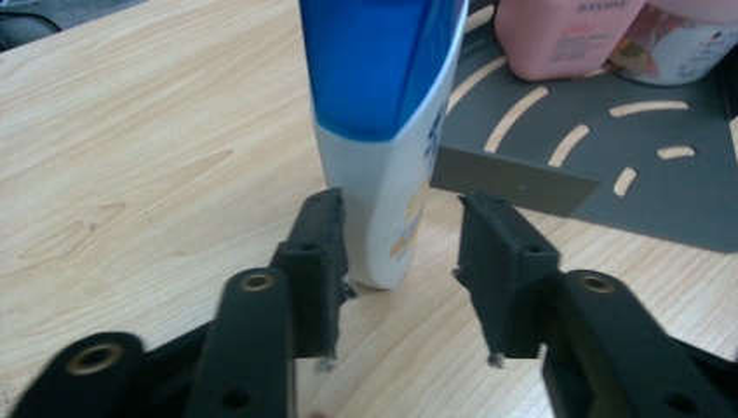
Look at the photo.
point (519, 117) minus point (409, 202) depth = 5 in
point (11, 227) minus point (514, 338) depth = 6 in
point (178, 293) minus point (491, 269) depth = 5 in
the upright bottle @ (383, 129) minus point (227, 298) depth = 1 in
point (178, 293) to point (491, 269) straight line = 7 in
